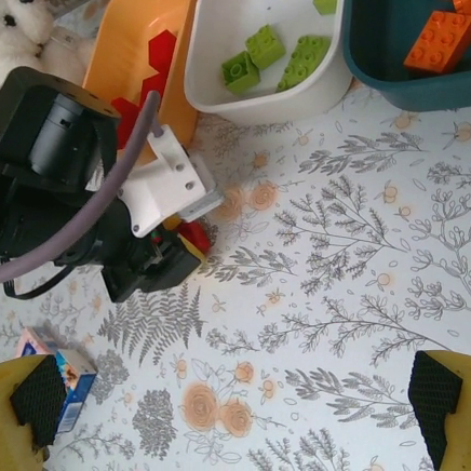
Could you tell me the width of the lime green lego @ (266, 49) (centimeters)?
around 3.3 centimetres
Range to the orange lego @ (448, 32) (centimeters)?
around 31.7 centimetres
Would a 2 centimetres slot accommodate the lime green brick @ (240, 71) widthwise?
no
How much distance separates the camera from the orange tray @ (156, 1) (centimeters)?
around 55.4 centimetres
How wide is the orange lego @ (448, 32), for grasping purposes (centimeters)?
around 3.5 centimetres
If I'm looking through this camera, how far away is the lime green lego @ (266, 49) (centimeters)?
around 42.5 centimetres
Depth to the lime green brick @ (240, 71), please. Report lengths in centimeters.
around 43.5 centimetres
